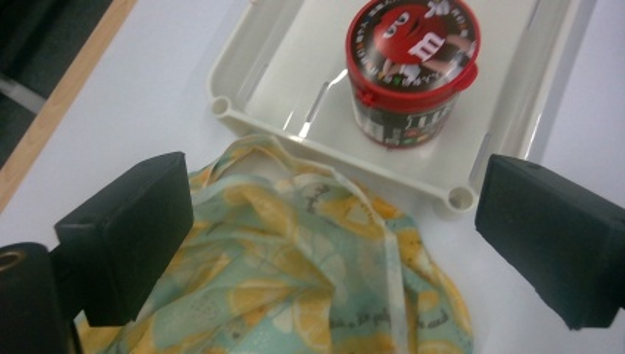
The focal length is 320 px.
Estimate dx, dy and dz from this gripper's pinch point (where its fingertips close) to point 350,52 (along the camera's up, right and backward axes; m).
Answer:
(0.065, 0.009, -0.051)

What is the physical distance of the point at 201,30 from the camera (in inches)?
11.58

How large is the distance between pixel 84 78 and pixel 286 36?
0.692 feet

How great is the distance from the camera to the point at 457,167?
0.211 metres

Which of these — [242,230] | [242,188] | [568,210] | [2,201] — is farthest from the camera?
[2,201]

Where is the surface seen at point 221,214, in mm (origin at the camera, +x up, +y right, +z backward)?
(-21, -52, -184)

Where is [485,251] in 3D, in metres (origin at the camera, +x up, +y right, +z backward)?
(-0.046, 0.107, -0.197)

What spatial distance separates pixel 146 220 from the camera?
0.073 meters

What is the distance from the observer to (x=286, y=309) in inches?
8.28

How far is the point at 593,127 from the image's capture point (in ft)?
0.661

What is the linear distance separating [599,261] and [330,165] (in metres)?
0.150

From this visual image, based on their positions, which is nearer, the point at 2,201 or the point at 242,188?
the point at 242,188

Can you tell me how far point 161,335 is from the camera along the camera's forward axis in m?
0.191

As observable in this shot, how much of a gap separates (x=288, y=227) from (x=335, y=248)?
0.082ft

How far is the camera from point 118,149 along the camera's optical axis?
27.9cm

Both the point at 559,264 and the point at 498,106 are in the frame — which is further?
the point at 498,106

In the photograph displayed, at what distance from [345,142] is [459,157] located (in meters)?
0.077

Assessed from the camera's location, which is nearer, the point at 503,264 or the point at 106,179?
the point at 503,264

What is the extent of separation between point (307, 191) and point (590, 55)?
0.689 feet

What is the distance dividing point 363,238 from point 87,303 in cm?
13.0

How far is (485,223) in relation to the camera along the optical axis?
0.090 meters

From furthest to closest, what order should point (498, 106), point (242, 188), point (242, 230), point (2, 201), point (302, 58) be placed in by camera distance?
point (2, 201)
point (302, 58)
point (498, 106)
point (242, 230)
point (242, 188)

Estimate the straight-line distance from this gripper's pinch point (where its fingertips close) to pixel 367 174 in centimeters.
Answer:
10.9

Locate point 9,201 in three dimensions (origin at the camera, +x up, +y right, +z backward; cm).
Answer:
(-2.2, -27.7, -29.1)

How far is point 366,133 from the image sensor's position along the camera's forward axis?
0.215 m

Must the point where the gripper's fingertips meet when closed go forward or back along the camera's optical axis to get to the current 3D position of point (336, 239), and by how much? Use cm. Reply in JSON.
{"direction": "forward", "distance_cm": 4.8}

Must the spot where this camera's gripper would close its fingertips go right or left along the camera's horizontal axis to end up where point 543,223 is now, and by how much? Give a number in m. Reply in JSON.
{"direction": "right", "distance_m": 0.042}
